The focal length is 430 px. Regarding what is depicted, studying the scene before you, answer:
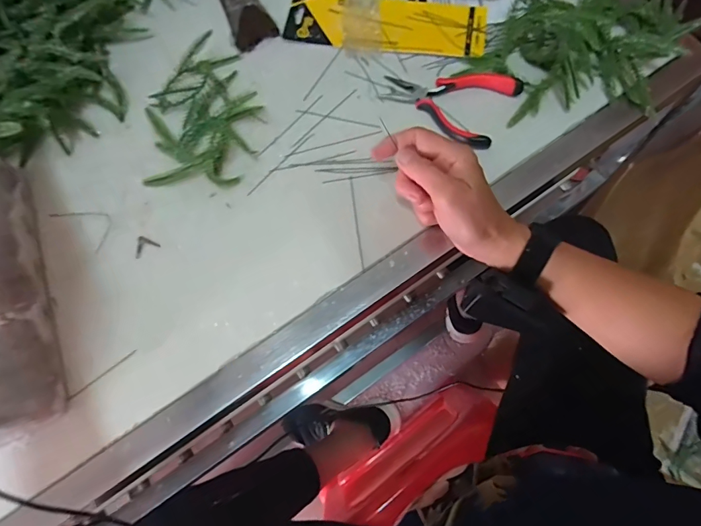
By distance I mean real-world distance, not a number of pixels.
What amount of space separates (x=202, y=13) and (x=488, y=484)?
57.5 centimetres

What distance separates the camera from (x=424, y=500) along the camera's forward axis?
0.400 metres

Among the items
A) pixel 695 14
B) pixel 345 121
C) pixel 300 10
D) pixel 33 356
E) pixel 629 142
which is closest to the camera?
pixel 33 356

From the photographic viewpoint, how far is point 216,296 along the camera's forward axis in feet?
1.297

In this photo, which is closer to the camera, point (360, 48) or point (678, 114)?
point (360, 48)

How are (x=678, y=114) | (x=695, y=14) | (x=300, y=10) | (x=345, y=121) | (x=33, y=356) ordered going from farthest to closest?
(x=678, y=114), (x=695, y=14), (x=300, y=10), (x=345, y=121), (x=33, y=356)

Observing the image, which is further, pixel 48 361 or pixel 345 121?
pixel 345 121

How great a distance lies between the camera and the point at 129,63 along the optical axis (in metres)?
0.491

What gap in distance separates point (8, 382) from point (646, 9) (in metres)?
0.669

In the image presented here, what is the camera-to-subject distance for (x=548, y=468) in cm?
34.0

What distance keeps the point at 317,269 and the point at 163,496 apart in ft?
1.219

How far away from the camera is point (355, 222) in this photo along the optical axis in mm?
405

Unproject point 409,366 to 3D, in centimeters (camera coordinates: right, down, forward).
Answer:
(15.3, 26.6, 109.0)

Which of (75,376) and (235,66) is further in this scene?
(235,66)

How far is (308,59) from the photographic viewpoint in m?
0.473

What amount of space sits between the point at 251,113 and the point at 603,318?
1.264ft

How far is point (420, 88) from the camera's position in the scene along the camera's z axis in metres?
0.437

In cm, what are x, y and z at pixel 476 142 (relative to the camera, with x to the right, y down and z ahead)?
(12.4, -11.7, 41.2)

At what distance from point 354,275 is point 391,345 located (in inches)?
29.23

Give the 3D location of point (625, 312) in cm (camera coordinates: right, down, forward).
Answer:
(21.7, 3.9, 32.3)

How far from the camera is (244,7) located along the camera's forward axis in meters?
0.480

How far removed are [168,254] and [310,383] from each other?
25.8 cm

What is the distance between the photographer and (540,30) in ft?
1.460
